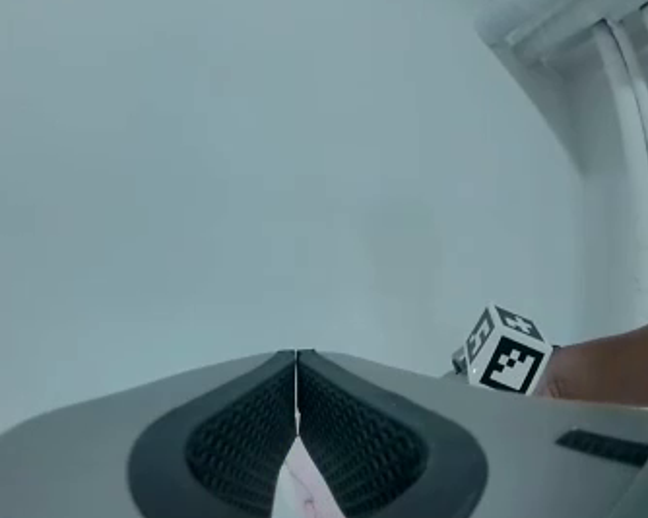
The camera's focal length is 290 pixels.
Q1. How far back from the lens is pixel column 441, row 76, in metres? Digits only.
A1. 0.710

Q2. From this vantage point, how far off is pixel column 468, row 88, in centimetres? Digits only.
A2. 73.9

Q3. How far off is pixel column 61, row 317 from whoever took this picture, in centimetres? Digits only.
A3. 49.2

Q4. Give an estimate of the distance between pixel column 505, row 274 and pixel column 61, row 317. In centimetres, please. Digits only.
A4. 110.4

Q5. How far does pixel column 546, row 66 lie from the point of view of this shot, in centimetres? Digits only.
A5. 86.0

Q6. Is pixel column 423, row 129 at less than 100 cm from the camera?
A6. yep

